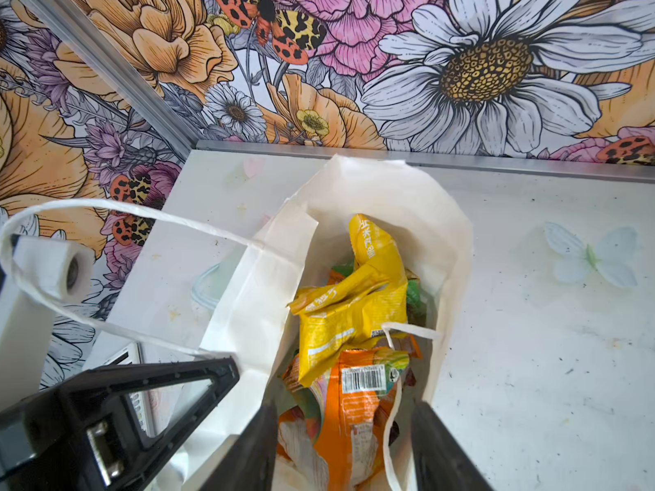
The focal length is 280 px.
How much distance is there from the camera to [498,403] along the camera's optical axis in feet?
1.022

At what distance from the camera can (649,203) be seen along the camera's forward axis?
345 millimetres

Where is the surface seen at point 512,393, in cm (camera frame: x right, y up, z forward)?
(22.5, -16.8, 31.1)

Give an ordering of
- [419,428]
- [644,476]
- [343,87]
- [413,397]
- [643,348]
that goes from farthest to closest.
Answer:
[343,87] → [643,348] → [644,476] → [413,397] → [419,428]

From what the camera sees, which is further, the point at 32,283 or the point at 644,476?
the point at 644,476

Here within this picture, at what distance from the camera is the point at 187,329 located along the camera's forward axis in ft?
1.599

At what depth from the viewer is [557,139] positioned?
0.393 meters

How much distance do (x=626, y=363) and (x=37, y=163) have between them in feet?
2.885

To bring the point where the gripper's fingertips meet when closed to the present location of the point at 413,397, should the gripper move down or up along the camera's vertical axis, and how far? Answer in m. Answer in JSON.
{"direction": "down", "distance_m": 0.064}

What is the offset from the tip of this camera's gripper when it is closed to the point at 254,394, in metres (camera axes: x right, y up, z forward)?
(-0.054, -0.040, 0.096)

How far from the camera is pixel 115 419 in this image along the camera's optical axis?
0.146m

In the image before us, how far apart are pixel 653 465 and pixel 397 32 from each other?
0.528 metres

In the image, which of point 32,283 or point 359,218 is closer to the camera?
point 32,283

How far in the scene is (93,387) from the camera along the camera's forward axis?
0.460ft

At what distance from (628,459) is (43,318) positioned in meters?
0.510

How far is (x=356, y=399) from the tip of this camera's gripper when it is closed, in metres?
0.118

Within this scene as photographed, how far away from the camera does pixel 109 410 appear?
144mm

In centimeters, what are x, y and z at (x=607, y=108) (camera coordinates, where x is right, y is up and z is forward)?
(35.2, 16.1, 33.3)

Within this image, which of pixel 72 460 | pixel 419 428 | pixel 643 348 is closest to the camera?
pixel 419 428

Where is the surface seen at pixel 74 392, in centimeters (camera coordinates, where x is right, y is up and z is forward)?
(-12.1, -6.6, 13.6)

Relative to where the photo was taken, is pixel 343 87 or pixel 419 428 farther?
pixel 343 87

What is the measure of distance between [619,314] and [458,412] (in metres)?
0.225

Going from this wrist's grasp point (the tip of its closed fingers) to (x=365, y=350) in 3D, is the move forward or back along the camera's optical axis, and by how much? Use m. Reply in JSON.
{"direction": "forward", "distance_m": 0.106}

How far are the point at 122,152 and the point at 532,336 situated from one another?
0.784 metres

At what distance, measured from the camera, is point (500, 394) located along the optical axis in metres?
0.314

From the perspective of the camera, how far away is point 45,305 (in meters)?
0.146

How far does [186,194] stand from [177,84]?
0.649 feet
